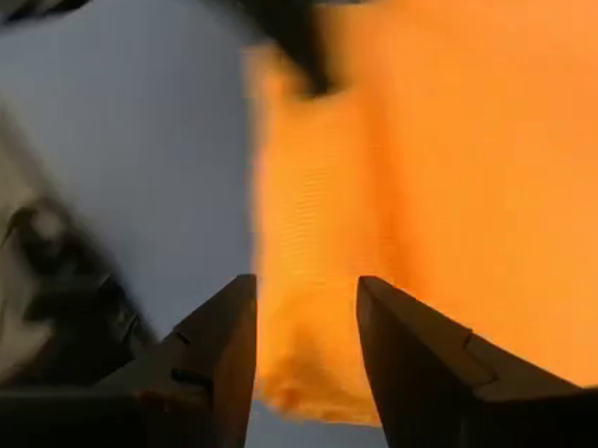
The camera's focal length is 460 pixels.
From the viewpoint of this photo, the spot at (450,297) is 7 in away.
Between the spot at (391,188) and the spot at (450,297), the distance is 2 in.
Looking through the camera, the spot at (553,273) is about 6 in away.
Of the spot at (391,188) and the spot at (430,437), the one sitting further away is the spot at (391,188).
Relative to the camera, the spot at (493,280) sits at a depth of 6 in.
